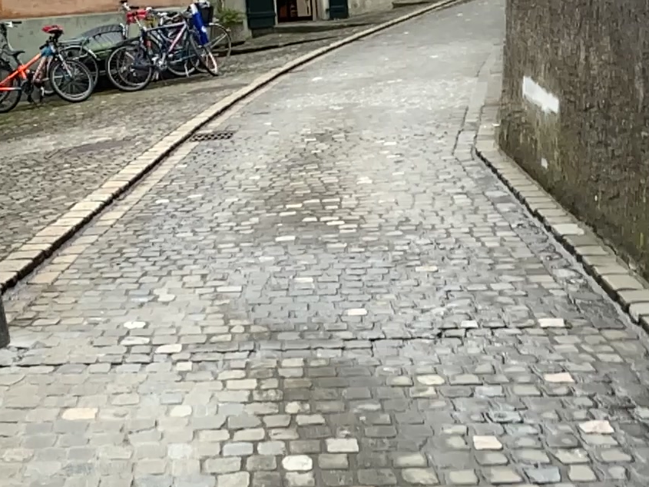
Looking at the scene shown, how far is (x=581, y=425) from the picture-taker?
3647mm

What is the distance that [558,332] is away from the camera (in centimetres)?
449

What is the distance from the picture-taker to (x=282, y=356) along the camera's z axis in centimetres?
431

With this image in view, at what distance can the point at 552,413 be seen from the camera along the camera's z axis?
12.3ft

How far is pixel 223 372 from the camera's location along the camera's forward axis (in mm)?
4164
